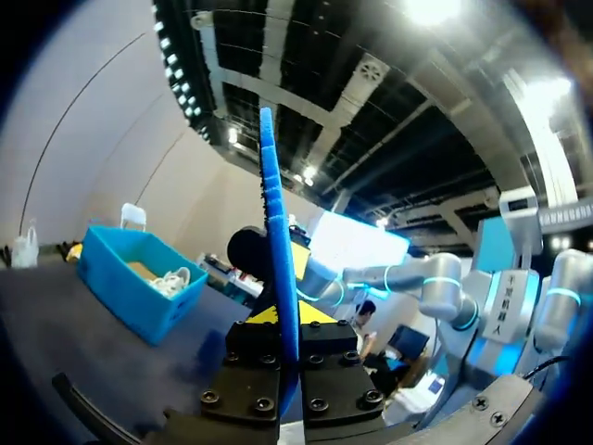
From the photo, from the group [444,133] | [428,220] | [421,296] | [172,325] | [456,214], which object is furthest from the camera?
[428,220]

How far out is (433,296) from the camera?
0.40 metres

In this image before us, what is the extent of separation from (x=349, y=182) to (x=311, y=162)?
1343mm

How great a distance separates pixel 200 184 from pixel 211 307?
223.2cm

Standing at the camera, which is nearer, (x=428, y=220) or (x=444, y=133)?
(x=444, y=133)

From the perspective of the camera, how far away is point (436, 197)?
4.45 meters

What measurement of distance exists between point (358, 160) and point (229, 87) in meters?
4.25

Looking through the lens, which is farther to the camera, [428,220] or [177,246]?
[428,220]

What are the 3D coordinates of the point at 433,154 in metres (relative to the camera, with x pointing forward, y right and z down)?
(3.508, 3.234, -1.698)

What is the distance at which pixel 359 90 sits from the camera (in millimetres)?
2974

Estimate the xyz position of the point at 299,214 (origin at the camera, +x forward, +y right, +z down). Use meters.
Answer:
(2.517, 0.065, -0.160)

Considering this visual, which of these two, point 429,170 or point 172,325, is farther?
point 429,170

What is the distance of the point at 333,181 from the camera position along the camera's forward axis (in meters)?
6.29

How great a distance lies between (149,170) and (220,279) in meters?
1.54

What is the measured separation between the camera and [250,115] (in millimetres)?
5060

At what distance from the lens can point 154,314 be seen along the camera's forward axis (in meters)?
0.30

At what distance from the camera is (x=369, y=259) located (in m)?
1.85

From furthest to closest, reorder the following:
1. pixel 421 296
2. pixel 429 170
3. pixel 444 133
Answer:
pixel 429 170
pixel 444 133
pixel 421 296

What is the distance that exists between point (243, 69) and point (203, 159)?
117.63 inches

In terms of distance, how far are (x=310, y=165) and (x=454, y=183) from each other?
4304 millimetres

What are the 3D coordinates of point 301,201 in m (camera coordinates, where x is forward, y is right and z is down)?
(2.551, 0.091, -0.332)

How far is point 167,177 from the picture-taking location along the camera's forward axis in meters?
2.04

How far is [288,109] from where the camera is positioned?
4.42 meters
